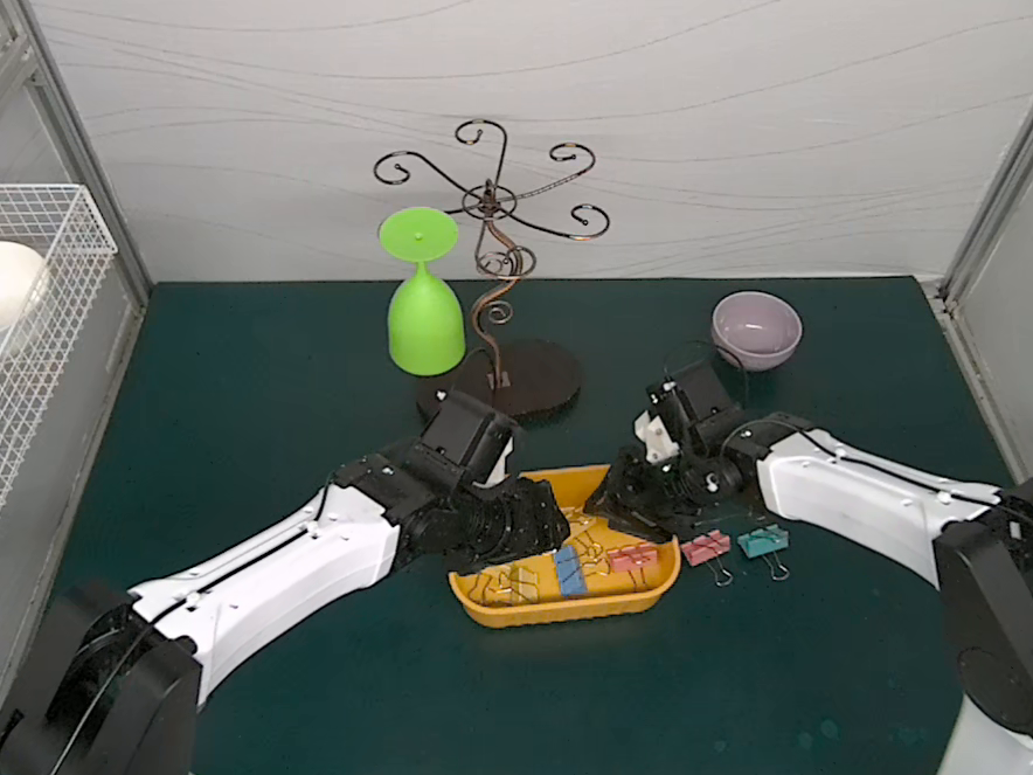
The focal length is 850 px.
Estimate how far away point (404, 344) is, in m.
0.901
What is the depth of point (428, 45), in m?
0.972
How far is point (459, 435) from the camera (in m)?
0.676
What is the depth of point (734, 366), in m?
1.125
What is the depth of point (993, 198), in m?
1.145
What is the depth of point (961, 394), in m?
1.146
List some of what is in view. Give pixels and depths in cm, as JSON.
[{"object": "green plastic goblet", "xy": [427, 331], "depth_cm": 88.5}, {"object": "bronze wire cup stand", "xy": [503, 255], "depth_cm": 94.8}]
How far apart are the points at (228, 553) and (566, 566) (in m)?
0.492
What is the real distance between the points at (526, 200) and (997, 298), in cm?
75.1
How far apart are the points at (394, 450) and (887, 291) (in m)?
0.843
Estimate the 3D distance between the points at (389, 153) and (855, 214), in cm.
66.1
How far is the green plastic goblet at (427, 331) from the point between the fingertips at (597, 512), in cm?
27.0
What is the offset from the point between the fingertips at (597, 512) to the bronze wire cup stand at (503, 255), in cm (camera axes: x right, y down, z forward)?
-10.3, -28.2, 1.6
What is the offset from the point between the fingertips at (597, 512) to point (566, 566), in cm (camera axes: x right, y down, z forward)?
-3.4, 6.2, 1.3
